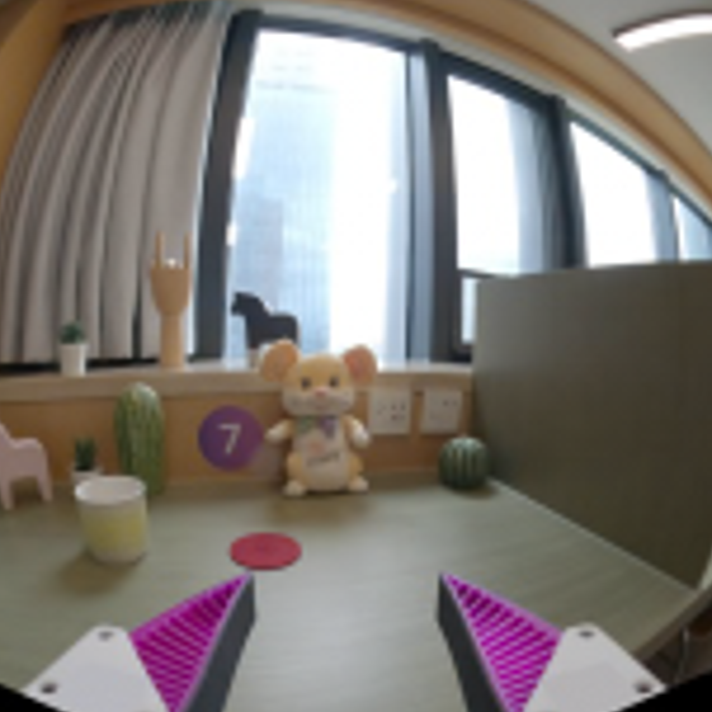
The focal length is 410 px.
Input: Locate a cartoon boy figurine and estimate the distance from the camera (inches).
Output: No cartoon boy figurine in view, so I can't say.
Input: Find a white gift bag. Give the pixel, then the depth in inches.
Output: This image doesn't seem to have a white gift bag in it.
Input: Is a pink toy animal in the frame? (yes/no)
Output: Yes.
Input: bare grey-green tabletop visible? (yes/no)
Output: Yes.
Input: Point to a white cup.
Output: (x=115, y=516)
